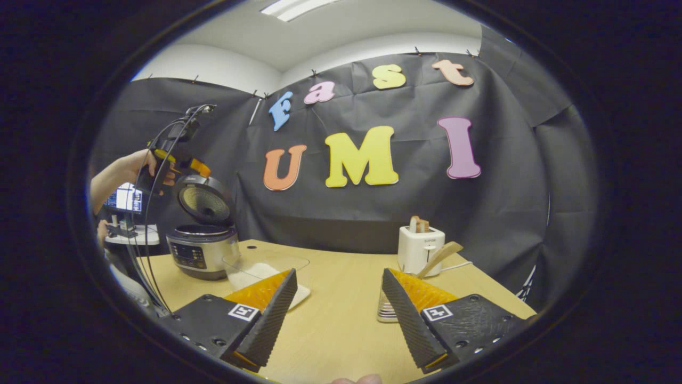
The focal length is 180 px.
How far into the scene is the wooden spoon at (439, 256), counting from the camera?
256 mm
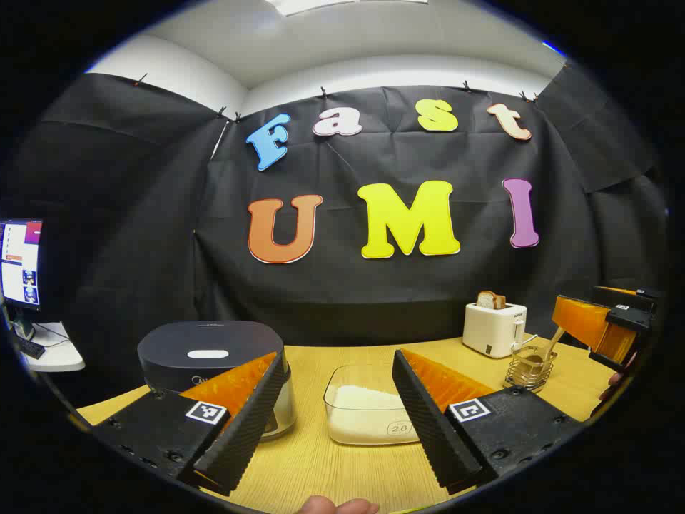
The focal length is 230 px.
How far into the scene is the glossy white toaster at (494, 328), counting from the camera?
477 mm
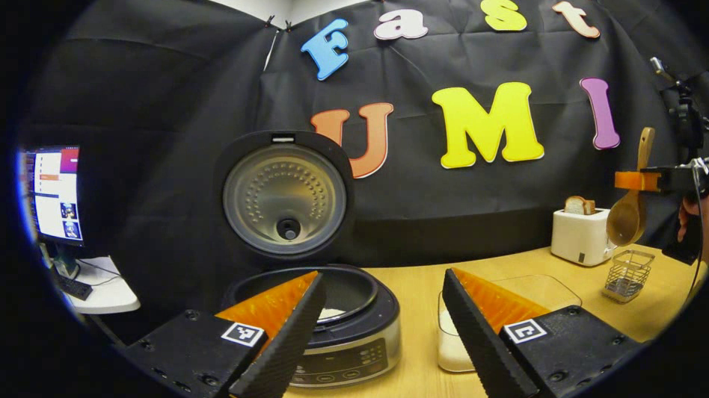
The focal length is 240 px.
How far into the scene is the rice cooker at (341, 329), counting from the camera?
202 mm
